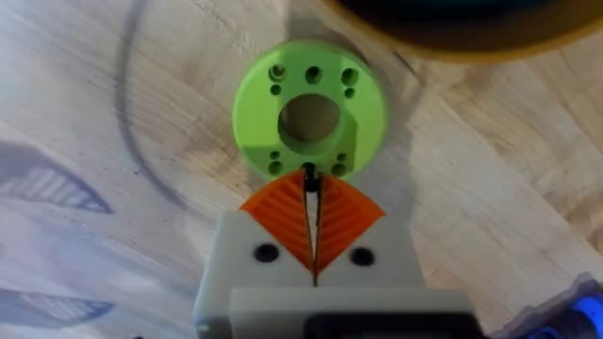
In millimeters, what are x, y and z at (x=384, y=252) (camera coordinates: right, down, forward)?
(34, 38, 148)

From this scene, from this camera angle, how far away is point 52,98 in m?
0.202

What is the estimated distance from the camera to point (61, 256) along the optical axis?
0.262 metres

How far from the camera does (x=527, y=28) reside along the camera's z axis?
0.114 m

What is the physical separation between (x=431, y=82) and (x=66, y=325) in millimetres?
354

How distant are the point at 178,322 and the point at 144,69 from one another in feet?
0.731

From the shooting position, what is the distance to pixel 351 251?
15.0cm

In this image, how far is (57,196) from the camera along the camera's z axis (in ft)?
0.773

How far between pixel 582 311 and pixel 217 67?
0.350 metres

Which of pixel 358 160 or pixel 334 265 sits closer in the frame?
pixel 334 265

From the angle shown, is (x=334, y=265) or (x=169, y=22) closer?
(x=334, y=265)

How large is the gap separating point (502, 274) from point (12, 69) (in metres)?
0.375

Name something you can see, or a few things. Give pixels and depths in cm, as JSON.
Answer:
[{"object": "lime-green disc", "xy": [309, 112], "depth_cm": 20.8}]

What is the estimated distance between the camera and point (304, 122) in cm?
21.2

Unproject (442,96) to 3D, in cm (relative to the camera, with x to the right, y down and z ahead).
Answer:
(8.3, -4.1, 21.1)

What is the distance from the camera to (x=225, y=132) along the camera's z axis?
0.711 ft

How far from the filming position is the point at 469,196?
25.0cm
